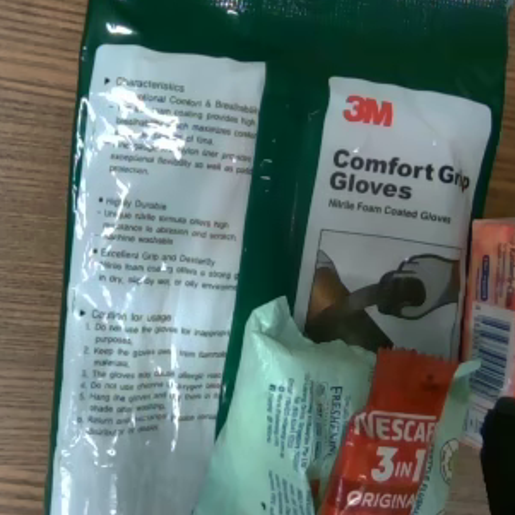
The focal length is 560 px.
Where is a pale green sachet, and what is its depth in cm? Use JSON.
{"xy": [276, 425], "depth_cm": 14.5}
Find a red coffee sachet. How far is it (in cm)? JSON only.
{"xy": [387, 457], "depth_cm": 13.9}
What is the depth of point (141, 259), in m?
0.166
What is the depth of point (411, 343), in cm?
18.0
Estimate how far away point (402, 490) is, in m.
0.139
